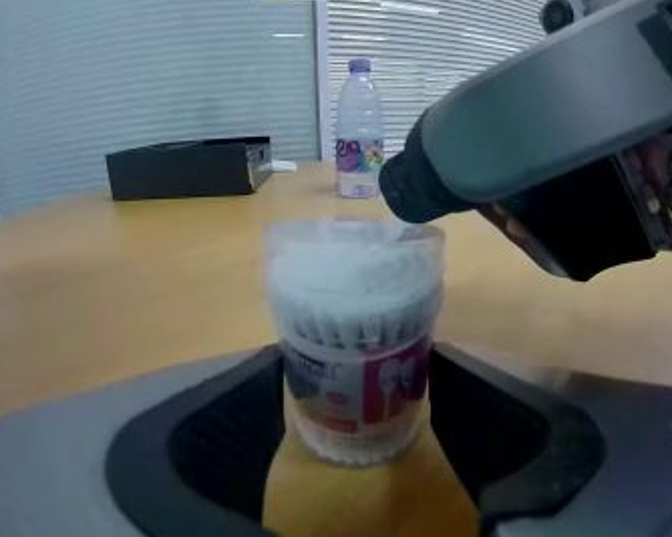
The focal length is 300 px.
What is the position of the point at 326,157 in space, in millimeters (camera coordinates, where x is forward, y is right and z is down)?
(841, -29, -322)

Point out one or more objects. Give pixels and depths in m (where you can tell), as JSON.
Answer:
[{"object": "black box", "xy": [188, 167], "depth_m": 0.432}, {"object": "clear cotton swab container", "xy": [355, 367]}, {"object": "clear lid", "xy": [355, 254]}, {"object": "water bottle", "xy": [361, 125]}]

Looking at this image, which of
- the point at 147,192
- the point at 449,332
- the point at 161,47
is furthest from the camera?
the point at 161,47

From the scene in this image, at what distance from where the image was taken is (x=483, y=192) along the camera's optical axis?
61 millimetres

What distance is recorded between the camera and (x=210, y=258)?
0.264 m

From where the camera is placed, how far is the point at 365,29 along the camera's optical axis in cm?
69.0

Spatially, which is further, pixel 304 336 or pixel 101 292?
pixel 101 292

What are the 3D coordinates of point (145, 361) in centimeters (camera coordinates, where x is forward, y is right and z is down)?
(15.6, -10.4, 5.5)

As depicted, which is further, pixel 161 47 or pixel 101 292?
pixel 161 47

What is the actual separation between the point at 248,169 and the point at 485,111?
0.440m

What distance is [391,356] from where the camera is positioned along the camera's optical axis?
0.271ft

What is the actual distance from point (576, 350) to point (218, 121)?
2.830 feet

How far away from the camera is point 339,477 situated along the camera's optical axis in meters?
0.106

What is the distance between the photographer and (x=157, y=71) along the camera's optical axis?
62.2 centimetres

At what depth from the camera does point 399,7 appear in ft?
2.210

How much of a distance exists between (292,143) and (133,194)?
48.2 cm

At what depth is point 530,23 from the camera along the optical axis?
0.774 meters

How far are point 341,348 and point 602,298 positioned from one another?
207 millimetres
